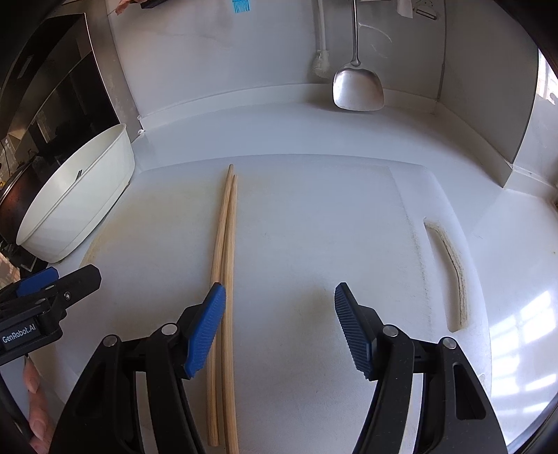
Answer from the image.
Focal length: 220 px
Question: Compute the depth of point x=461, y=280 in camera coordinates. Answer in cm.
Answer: roughly 12.0 centimeters

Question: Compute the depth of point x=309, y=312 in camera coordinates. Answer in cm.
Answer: roughly 12.3 centimeters

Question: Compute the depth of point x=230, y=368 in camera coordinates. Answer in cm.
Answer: roughly 10.4 centimeters

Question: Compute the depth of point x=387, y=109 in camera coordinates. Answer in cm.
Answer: roughly 34.0 centimeters

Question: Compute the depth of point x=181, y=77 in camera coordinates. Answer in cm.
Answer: roughly 34.5 centimeters

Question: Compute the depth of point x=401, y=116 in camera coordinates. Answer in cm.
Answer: roughly 31.7 centimeters

